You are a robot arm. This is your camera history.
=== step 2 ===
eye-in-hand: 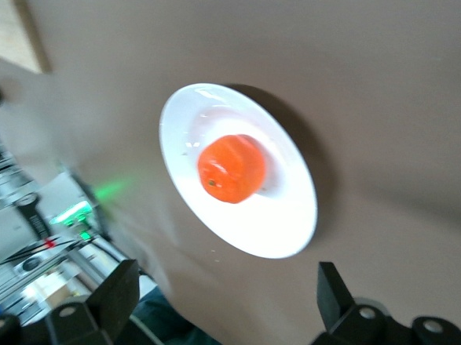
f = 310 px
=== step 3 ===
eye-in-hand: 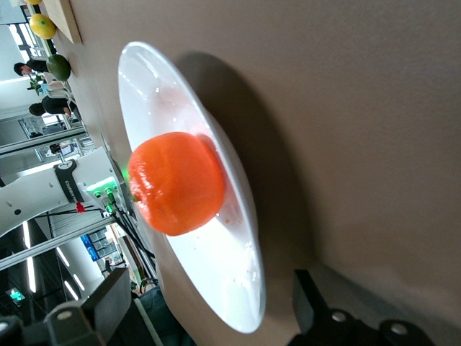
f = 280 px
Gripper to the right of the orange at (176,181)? yes
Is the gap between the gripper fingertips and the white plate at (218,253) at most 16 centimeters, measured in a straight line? yes
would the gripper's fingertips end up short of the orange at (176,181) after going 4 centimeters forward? no
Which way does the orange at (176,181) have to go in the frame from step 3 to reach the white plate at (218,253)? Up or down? down
